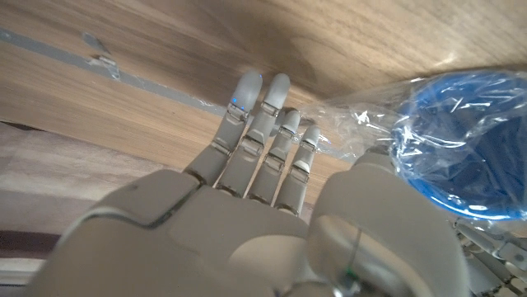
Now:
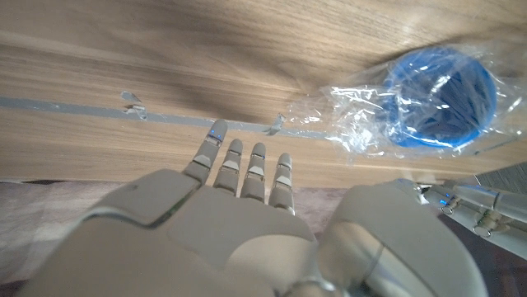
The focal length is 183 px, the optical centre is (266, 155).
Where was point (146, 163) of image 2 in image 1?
[127, 133]
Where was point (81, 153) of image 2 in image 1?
[52, 104]
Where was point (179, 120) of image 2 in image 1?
[159, 89]
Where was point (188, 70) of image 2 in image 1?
[167, 20]
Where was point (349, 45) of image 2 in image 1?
[401, 32]
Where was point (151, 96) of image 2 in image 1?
[122, 49]
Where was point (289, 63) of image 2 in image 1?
[307, 41]
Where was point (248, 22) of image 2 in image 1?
out of view
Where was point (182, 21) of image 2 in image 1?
out of view
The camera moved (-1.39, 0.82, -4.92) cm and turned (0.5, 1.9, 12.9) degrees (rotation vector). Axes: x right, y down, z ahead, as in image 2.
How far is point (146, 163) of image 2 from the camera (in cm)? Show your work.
In image 1: (127, 133)
Lens distortion: small
With the camera's turn undone = (127, 133) rotated by (-0.5, -1.9, -12.9) degrees = (116, 167)
Parallax in x = 116 − 146 = -30 px
Pixels from centre = 116 − 266 = -150 px
Depth = (focal length × move right − pixels from centre × move ahead) ÷ parallax = (183 × (-1.39) − (-150) × (-4.92)) ÷ (-30) = (-254.37 − 738) ÷ (-30) = -992.37 ÷ (-30) = 33.1 cm
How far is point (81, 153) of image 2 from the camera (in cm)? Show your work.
In image 1: (52, 104)
Lens distortion: small
With the camera's turn undone = (52, 104) rotated by (-0.5, -1.9, -12.9) degrees = (31, 155)
Parallax in x = 31 − 81 = -50 px
Pixels from centre = 31 − 266 = -235 px
Depth = (focal length × move right − pixels from centre × move ahead) ÷ parallax = (183 × (-1.39) − (-235) × (-4.92)) ÷ (-50) = (-254.37 − 1156.2) ÷ (-50) = -1410.57 ÷ (-50) = 28.2 cm
